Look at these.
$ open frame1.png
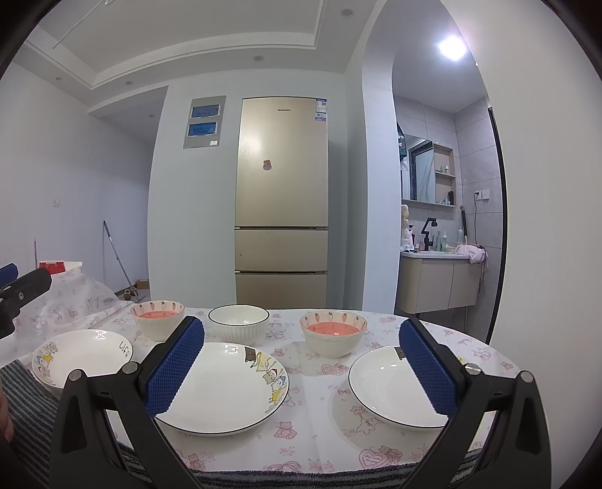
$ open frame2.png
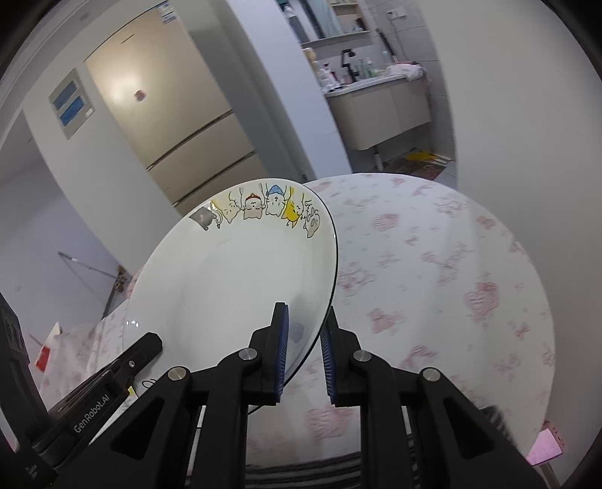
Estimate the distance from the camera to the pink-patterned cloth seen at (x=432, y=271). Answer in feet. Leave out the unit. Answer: 0.8
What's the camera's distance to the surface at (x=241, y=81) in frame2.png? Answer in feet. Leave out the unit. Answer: 4.1
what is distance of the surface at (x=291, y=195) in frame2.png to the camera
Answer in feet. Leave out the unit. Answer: 0.6
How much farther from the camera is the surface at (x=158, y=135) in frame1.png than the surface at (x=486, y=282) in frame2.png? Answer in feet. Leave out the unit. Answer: 4.5
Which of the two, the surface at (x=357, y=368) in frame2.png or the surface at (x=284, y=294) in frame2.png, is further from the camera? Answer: surface at (x=284, y=294) in frame2.png
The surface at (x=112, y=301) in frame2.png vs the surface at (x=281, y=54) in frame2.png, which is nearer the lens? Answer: surface at (x=281, y=54) in frame2.png
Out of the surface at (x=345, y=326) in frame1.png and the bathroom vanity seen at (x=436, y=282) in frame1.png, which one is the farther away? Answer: bathroom vanity seen at (x=436, y=282) in frame1.png
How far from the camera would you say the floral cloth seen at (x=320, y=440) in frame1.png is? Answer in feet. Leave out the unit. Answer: 0.6
